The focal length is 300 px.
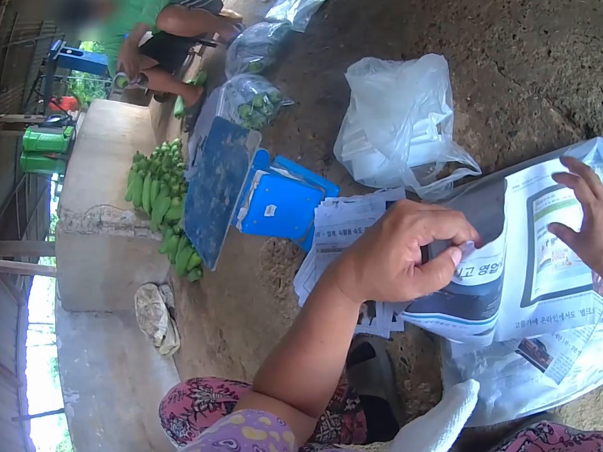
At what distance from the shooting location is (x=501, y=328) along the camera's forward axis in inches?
14.94

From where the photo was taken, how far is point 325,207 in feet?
2.437

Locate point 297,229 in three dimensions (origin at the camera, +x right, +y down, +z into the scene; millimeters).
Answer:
(-11, 9, 752)

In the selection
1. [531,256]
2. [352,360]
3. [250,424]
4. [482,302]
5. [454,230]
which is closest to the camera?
[454,230]

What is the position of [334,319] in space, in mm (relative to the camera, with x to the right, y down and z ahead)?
(30, 83, 259)

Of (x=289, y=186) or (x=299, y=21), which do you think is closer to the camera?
(x=289, y=186)

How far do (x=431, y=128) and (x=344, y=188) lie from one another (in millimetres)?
265

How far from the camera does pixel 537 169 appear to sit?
0.316 metres

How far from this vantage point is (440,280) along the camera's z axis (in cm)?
19.6

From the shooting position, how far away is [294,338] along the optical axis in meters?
0.291

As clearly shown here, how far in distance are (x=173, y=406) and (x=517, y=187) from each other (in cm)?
53.9

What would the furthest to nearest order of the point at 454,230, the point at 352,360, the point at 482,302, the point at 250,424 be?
the point at 352,360 > the point at 482,302 > the point at 250,424 > the point at 454,230

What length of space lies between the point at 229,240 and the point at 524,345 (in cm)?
93.4

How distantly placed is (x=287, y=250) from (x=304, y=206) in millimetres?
180

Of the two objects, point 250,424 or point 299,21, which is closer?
point 250,424

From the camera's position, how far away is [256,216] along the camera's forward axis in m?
0.653

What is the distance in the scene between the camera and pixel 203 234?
64.6 centimetres

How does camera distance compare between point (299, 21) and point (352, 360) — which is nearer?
point (352, 360)

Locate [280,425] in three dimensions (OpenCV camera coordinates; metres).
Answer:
(-0.022, 0.199, 0.251)

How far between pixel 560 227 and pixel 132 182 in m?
1.504

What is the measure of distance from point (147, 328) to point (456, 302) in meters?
1.779

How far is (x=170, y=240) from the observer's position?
1.336 meters

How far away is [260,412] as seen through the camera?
10.24 inches
